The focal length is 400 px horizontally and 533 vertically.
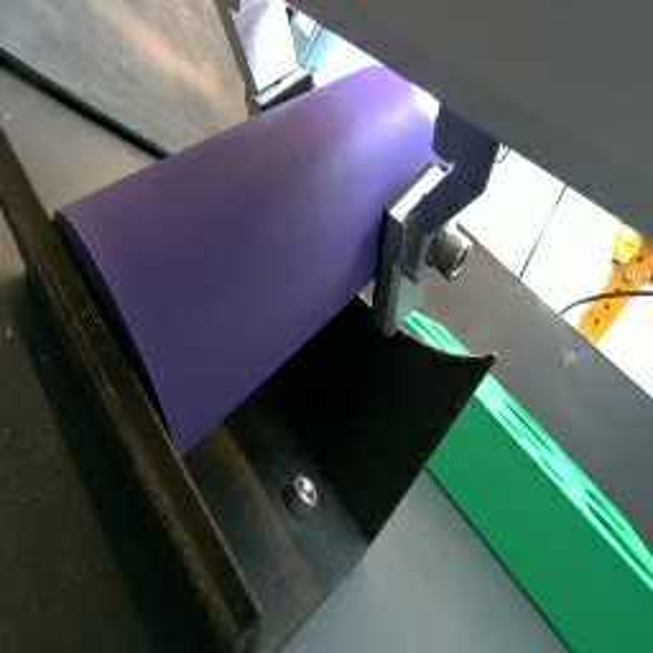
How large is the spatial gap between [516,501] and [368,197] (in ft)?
0.643

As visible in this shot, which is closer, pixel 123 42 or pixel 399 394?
pixel 399 394

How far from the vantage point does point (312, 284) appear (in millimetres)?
104

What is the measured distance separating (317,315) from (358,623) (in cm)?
7.6

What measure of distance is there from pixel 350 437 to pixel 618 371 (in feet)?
1.568

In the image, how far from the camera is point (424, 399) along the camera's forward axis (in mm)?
139

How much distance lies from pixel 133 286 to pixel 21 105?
209mm

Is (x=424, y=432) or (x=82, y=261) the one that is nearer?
(x=82, y=261)

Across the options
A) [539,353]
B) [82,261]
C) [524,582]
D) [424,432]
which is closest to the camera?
[82,261]

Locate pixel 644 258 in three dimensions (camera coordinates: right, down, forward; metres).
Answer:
(0.422, -0.066, 0.512)

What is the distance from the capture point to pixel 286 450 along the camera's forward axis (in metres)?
0.151

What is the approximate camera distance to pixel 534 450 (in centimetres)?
25.9

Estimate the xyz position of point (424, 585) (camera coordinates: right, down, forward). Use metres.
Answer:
(0.044, 0.082, 0.167)

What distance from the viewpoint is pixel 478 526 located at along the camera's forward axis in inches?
9.73

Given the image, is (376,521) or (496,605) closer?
(376,521)

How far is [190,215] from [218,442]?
6.1cm

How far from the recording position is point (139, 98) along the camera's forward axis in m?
0.316

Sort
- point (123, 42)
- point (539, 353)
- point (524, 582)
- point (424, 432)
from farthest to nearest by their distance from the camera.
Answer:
1. point (539, 353)
2. point (123, 42)
3. point (524, 582)
4. point (424, 432)

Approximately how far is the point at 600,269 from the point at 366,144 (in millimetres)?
1398

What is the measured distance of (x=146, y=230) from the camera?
0.276 feet

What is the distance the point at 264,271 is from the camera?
9.3 cm

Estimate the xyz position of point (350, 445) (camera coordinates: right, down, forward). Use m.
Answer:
(0.012, 0.034, 0.151)

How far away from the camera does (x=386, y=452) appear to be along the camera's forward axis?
14.5cm
